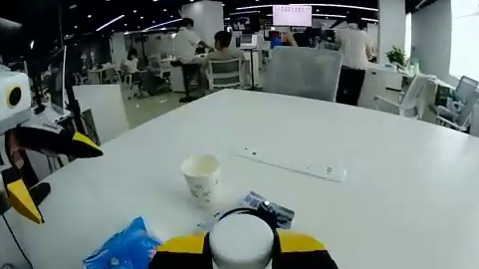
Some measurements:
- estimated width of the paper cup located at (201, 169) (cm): 5.7
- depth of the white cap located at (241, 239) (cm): 9.6
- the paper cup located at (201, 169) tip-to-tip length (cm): 9.9
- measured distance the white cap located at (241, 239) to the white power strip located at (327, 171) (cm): 43.4
